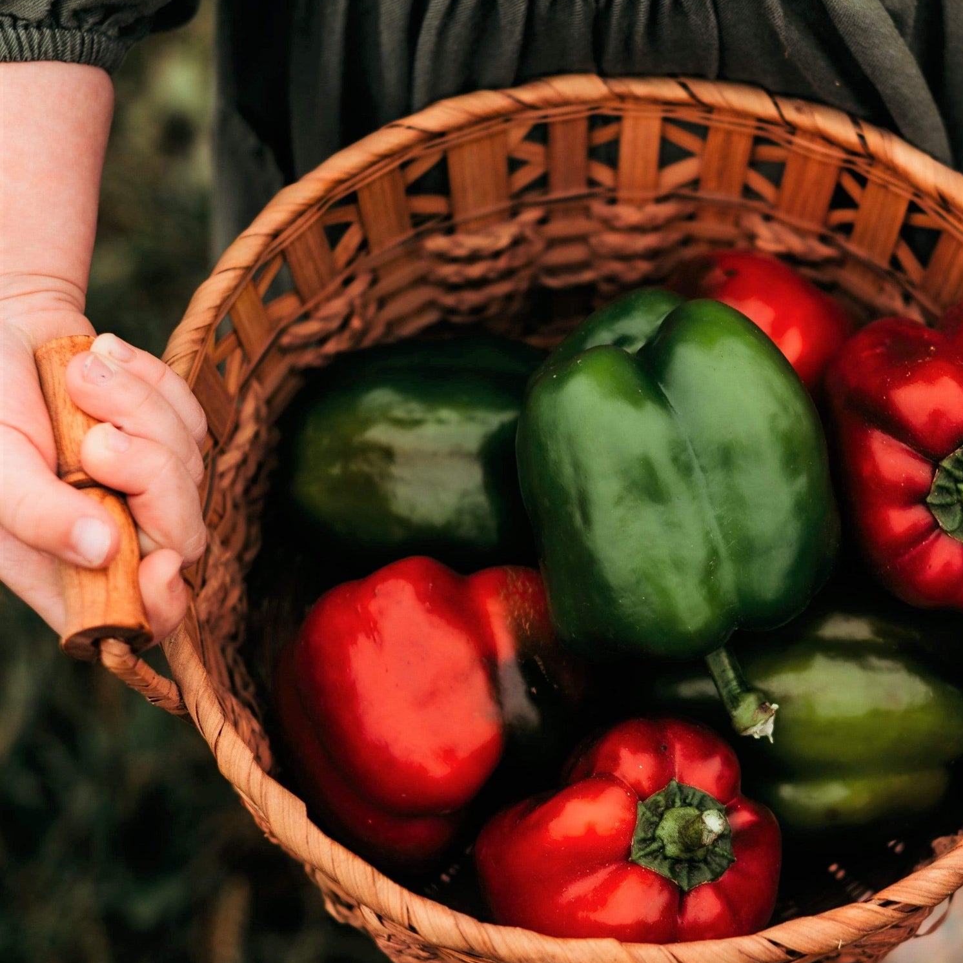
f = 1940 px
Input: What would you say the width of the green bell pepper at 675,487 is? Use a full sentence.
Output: To fit around the green bell pepper at 675,487, the fingers should spread 79 millimetres.
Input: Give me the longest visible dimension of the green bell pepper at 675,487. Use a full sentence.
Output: The actual length of the green bell pepper at 675,487 is close to 118 millimetres.
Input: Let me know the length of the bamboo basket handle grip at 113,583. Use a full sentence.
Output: The length of the bamboo basket handle grip at 113,583 is about 87 millimetres.
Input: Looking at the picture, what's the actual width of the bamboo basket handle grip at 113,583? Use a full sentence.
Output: The estimated width of the bamboo basket handle grip at 113,583 is 19 millimetres.
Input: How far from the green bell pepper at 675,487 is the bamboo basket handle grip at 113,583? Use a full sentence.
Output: A straight line from the bamboo basket handle grip at 113,583 to the green bell pepper at 675,487 would be 145 millimetres long.
